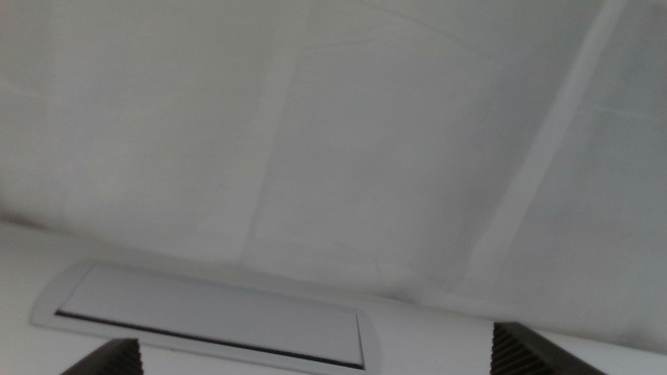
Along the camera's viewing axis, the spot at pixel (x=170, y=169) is 52.8cm out.
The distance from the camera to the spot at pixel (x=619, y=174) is 55.8cm.
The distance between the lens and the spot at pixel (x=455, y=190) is 56.1cm.
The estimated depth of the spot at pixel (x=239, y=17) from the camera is 45.8cm.
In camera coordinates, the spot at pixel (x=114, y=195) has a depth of 54.2cm.
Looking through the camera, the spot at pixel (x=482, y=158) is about 54.5cm away.
